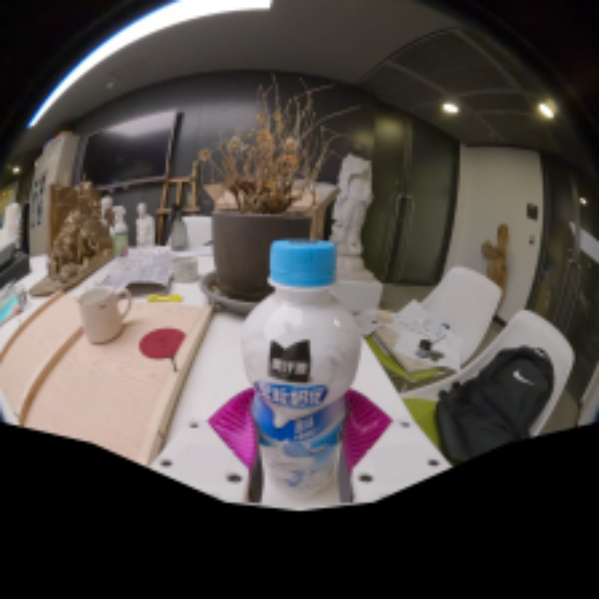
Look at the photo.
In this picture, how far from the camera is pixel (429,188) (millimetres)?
It's about 2777 millimetres away.
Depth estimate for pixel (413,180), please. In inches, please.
About 106.0 inches.
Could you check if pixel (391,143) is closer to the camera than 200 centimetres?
Nope.
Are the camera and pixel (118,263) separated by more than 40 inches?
Nope.
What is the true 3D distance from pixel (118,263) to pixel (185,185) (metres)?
~1.886 metres
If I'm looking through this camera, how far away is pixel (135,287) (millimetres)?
Estimated at 509 millimetres.
